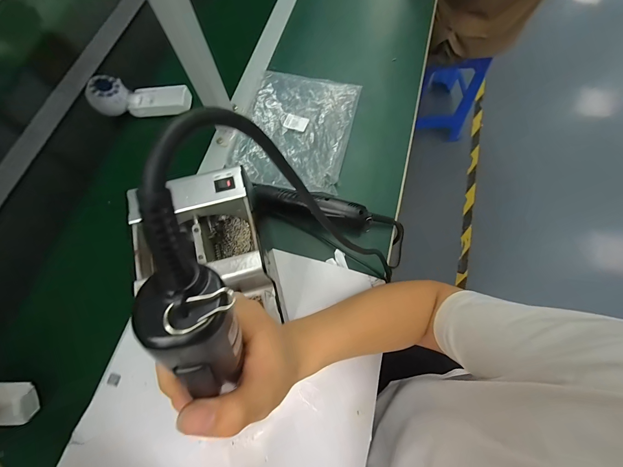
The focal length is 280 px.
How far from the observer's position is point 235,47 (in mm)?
765

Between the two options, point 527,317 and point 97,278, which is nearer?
point 527,317

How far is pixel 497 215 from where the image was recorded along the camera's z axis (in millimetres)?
1834

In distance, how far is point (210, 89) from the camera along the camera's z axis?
1.288ft

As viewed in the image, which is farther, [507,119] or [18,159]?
[507,119]

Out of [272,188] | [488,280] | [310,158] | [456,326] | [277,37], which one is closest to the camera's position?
[456,326]

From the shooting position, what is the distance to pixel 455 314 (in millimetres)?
295

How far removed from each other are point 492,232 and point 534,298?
48.8cm

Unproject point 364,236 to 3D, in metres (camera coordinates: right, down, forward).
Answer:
(0.081, 0.004, 0.429)

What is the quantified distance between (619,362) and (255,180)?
17.07 inches

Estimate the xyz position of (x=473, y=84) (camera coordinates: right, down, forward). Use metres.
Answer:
(0.699, -0.646, 1.209)

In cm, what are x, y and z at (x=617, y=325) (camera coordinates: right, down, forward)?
(22.0, 6.6, 20.2)

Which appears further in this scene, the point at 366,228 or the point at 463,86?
the point at 463,86

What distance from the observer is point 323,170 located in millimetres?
458

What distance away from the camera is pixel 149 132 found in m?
0.519

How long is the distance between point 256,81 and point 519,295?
211.5cm

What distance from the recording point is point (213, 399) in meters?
0.139

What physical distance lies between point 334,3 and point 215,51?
33.6cm

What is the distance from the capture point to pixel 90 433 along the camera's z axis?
0.335 m

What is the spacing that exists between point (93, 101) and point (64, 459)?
526mm

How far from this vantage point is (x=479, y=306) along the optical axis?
0.279m

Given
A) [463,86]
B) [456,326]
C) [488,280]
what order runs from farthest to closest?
[488,280], [463,86], [456,326]

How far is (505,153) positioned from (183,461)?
82.14 inches
